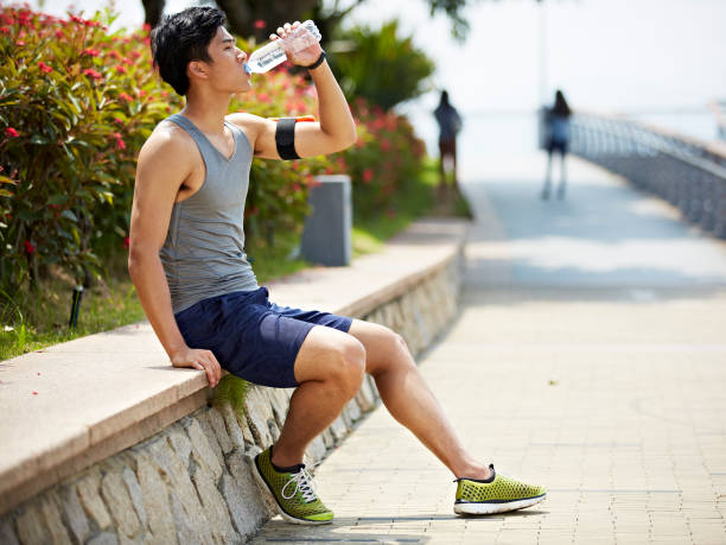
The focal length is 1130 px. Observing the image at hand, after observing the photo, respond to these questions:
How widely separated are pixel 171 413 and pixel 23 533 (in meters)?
1.05

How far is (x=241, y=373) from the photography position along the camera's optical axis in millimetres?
4211

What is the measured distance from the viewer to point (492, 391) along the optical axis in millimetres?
6949

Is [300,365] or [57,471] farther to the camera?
[300,365]

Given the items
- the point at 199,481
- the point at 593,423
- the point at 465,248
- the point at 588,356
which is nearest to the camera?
the point at 199,481

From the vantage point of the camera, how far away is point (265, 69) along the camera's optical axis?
4348mm

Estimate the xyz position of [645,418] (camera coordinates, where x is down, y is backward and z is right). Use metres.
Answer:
(0.79, -6.09, 1.53)

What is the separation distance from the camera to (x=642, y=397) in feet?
21.7

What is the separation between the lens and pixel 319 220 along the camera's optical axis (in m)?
9.40

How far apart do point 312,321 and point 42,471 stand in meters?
1.62

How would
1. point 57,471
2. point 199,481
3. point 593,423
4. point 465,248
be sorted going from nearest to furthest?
point 57,471, point 199,481, point 593,423, point 465,248

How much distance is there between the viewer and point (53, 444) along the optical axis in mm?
3016

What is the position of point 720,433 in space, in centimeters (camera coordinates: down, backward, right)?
(82, -571, 181)

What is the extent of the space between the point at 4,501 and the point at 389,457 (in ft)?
9.32

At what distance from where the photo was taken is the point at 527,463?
5.21 metres

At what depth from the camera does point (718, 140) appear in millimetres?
22875

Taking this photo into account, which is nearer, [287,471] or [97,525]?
[97,525]

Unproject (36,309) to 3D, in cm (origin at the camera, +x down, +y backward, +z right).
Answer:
(20, -602, -174)

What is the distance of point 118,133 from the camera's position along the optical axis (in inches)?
242

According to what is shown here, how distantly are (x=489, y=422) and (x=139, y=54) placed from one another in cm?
367

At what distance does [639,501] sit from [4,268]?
3.40 m

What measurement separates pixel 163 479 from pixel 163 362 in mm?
706
